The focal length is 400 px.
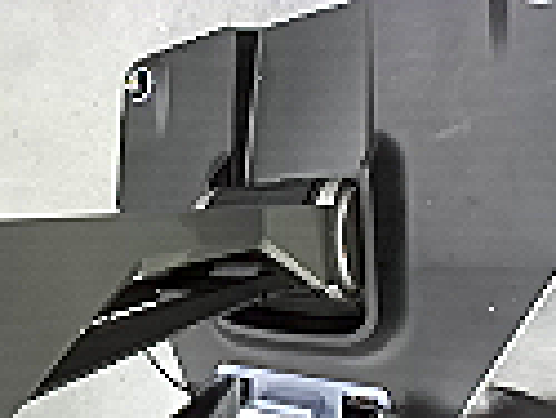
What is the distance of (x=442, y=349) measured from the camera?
0.372m

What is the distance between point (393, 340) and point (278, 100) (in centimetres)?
34.7

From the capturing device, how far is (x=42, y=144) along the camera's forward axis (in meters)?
1.237

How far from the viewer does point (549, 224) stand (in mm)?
340

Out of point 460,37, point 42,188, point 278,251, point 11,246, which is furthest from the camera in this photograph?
point 42,188

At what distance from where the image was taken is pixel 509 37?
37.2 cm

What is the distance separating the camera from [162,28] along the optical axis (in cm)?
97.5

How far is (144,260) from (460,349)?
0.304 meters

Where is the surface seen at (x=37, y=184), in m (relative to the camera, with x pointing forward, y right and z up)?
(1.257, -0.717, 0.074)

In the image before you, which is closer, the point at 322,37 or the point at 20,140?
the point at 322,37

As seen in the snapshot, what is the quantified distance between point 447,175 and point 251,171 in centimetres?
26.8

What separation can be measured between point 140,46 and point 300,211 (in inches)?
34.22

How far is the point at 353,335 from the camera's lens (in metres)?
0.391

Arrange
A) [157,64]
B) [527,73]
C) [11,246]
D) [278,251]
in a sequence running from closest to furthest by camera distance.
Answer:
[11,246] < [278,251] < [527,73] < [157,64]

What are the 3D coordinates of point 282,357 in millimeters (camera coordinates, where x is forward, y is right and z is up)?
(466, 6, -173)

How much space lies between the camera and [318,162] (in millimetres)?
500

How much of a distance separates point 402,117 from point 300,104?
16.6 cm

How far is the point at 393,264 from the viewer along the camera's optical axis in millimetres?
398

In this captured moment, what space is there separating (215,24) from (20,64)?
2.434ft

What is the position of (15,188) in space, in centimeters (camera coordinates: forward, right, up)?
(131.7, -81.8, 6.3)

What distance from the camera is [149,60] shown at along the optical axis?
0.638 m

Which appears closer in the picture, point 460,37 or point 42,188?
point 460,37

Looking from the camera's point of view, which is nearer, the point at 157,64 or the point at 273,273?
the point at 273,273
